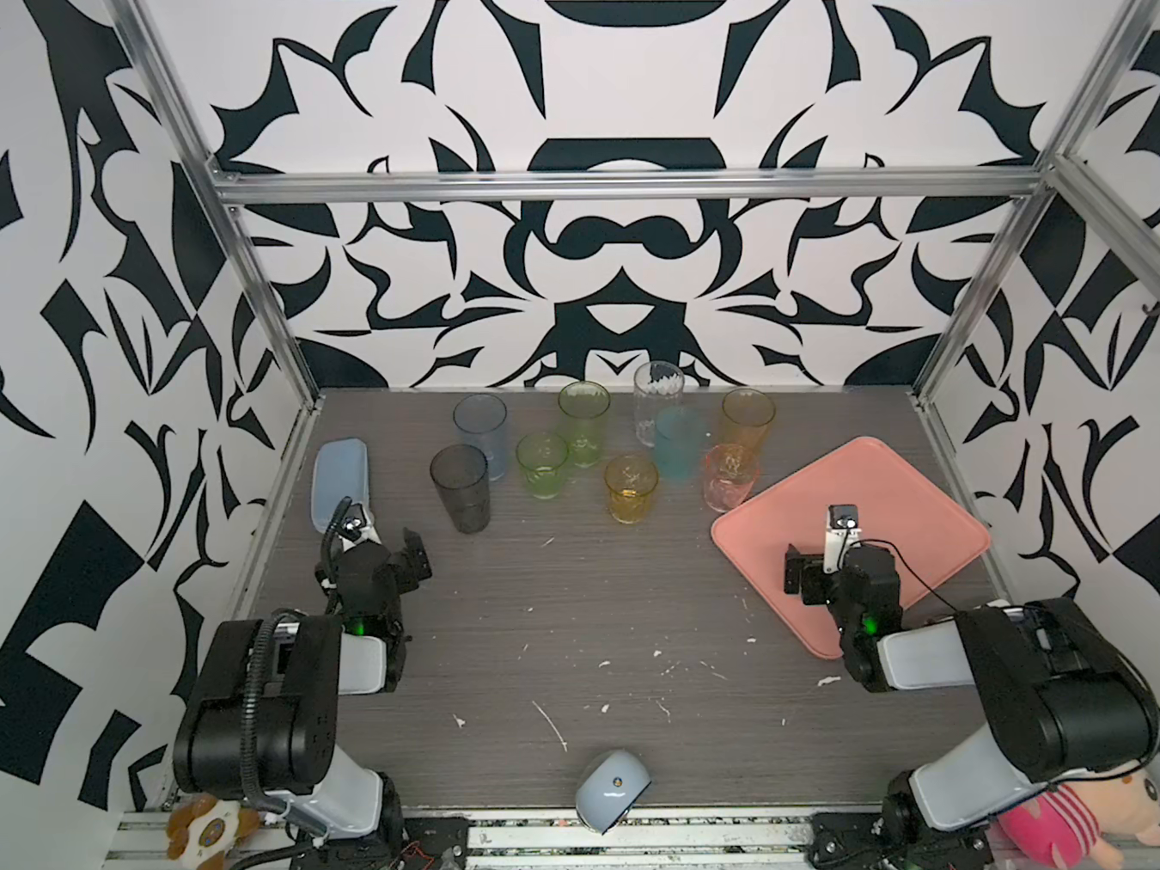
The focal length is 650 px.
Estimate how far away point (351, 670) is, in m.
0.618
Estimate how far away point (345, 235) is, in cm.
103.8
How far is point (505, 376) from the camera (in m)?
1.269
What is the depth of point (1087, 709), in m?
0.469
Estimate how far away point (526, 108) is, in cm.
88.4
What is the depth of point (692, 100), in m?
0.884
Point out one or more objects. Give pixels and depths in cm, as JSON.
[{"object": "tall green glass", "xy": [583, 405], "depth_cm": 103.9}, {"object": "short green glass", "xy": [543, 468], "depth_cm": 111.5}, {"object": "grey computer mouse", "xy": [614, 781], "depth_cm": 71.3}, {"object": "tall amber glass", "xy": [747, 414], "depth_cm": 102.3}, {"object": "clear tall glass", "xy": [660, 389], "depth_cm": 113.6}, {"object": "teal dimpled tumbler", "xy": [680, 438], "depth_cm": 104.7}]
